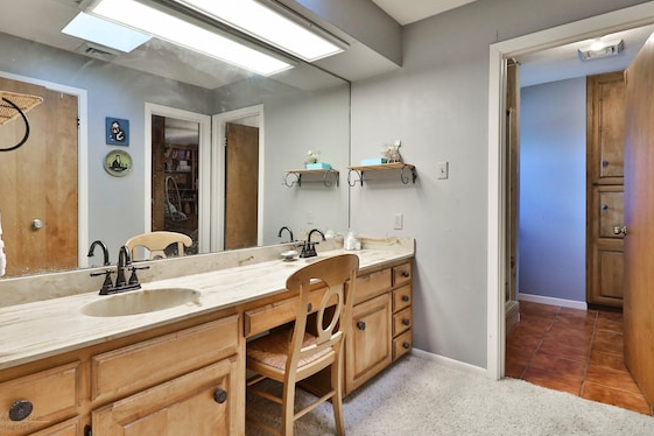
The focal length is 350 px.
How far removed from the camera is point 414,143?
257 cm

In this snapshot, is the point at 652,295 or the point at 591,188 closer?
the point at 652,295

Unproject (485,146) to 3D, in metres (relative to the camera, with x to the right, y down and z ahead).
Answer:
(1.02, -0.46, 2.28)

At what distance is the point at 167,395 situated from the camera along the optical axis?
3.82ft

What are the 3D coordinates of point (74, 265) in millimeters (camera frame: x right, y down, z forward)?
(-1062, 196, 1468)

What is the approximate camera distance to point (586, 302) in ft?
12.6

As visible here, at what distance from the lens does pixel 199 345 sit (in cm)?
125

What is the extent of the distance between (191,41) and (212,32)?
13 centimetres

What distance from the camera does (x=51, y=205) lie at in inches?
56.8

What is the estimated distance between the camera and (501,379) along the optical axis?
7.60ft

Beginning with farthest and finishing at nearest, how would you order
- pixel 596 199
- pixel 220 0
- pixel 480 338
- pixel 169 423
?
pixel 596 199
pixel 480 338
pixel 220 0
pixel 169 423

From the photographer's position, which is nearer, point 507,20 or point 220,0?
point 220,0

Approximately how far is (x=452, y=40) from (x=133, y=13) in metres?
1.95

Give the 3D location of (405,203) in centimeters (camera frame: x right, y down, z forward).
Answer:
(58, -11, 263)

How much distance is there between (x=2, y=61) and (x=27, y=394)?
121 cm

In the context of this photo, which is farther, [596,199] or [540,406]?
[596,199]

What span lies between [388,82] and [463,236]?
4.17ft

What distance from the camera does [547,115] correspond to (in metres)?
3.96

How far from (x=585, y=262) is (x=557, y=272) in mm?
278

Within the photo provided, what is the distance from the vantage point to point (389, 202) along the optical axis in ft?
8.88

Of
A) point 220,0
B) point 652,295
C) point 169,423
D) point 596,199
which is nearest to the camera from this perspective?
point 169,423

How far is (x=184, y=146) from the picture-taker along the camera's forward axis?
1896 mm

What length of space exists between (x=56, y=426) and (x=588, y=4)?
9.62ft
